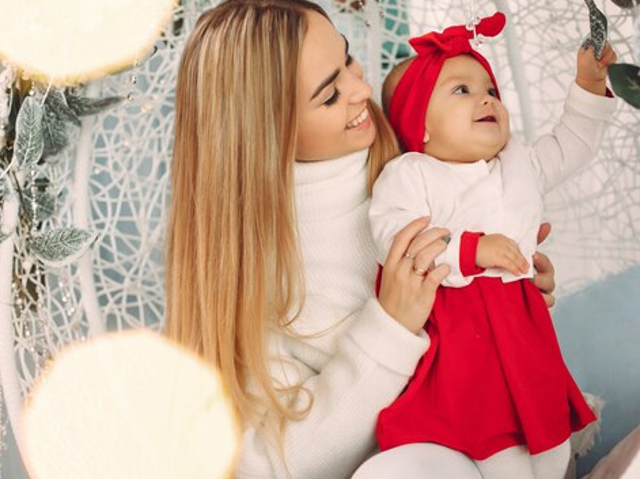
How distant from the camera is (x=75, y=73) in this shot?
1538 mm

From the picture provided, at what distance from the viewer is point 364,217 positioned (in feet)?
4.93

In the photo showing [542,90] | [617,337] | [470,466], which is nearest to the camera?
[470,466]

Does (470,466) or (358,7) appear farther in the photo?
(358,7)

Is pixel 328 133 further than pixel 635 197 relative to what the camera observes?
No

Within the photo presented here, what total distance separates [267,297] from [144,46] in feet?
1.52

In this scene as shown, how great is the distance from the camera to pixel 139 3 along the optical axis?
1640mm

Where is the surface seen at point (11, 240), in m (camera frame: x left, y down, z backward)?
(0.43, 0.00, -1.46)

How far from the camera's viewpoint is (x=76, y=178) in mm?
1693

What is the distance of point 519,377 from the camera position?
1311 mm

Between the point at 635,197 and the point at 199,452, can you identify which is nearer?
the point at 199,452

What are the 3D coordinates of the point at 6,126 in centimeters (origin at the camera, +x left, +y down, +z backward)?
(44, -16, -145)

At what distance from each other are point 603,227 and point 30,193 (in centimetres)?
113

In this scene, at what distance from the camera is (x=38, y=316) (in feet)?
5.08

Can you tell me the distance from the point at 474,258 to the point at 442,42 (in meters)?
0.32

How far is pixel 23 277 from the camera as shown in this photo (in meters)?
1.50

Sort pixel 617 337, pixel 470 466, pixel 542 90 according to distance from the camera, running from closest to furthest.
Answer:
pixel 470 466 < pixel 617 337 < pixel 542 90

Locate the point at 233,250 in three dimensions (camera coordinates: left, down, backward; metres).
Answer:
(0.12, 0.02, -1.46)

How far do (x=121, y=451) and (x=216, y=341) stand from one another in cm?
22

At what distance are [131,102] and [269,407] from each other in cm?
61

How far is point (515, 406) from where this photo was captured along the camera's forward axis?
1.31m

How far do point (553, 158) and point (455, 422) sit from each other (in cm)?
45

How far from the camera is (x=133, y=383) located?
158 centimetres
